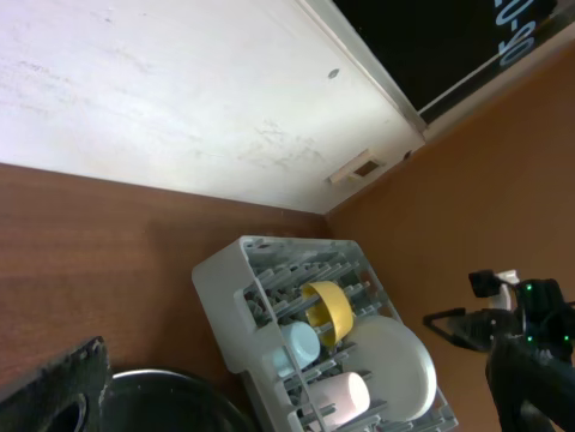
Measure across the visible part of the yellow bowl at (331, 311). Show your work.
True size ≈ 10.5 cm
Edges: (317, 282), (340, 340)
Size in the image = √((340 − 317)² + (340 − 282)²) = 62 px
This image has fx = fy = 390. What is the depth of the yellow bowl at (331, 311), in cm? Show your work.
Distance = focal length × true size / size in the image = 390 × 10.5 / 62 = 66.0 cm
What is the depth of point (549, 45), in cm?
94.5
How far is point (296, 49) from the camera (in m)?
0.518
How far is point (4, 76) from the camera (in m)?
0.368
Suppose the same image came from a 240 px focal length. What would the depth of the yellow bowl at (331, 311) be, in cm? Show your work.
Distance = focal length × true size / size in the image = 240 × 10.5 / 62 = 40.6 cm
